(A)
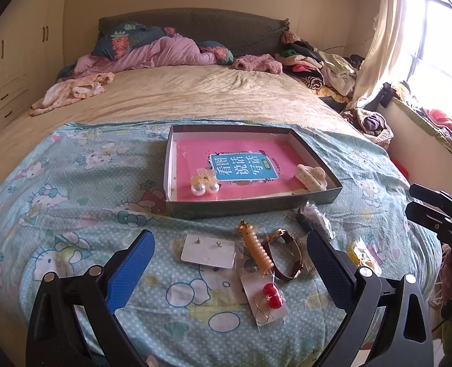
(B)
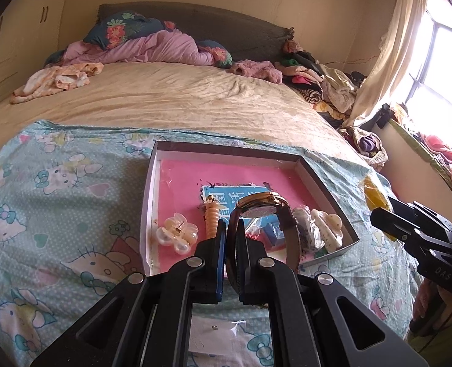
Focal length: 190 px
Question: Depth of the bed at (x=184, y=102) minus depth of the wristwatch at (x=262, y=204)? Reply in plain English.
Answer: Estimated 430 millimetres.

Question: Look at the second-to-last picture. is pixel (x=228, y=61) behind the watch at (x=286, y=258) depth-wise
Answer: yep

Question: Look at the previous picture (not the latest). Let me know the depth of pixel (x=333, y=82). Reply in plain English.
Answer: That's 1407 millimetres.

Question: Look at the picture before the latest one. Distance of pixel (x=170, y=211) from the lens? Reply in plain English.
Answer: Depth: 241 millimetres.

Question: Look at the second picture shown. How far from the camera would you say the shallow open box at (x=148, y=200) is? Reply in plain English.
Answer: Estimated at 225 millimetres.

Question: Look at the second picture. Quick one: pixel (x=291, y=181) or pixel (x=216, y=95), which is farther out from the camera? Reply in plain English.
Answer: Pixel (x=216, y=95) sits farther back.

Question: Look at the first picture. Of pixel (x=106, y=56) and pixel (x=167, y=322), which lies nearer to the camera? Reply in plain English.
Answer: Pixel (x=167, y=322) is nearer the lens.

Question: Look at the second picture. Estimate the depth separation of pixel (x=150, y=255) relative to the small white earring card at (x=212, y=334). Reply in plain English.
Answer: That's about 47 millimetres.

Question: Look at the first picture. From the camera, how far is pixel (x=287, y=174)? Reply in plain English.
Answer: Its depth is about 365 millimetres.

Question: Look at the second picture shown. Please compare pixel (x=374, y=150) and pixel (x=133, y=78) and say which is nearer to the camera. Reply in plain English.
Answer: I'd say pixel (x=133, y=78).

